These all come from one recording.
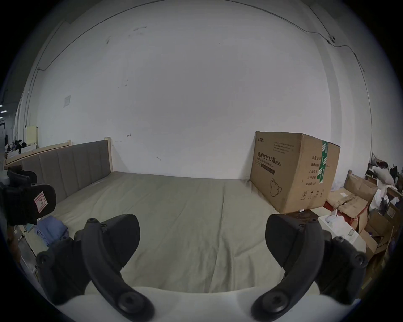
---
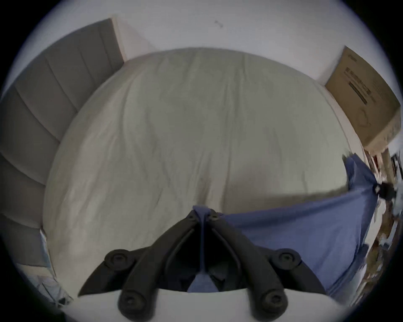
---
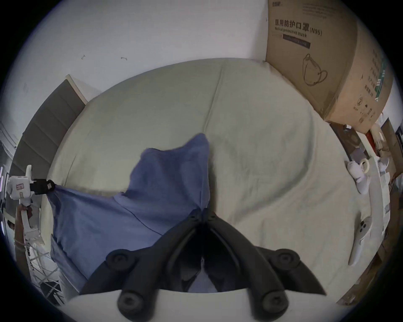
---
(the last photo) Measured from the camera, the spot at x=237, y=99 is 29.3 cm away.
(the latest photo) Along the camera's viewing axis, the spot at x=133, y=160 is 23.8 cm out.
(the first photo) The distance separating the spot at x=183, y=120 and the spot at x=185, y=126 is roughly 6.4 cm.
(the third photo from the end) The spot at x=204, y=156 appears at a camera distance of 110.7 cm.
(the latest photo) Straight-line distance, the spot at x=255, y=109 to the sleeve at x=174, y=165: 24.5 cm.
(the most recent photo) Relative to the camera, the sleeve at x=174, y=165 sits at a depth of 21.8 cm.
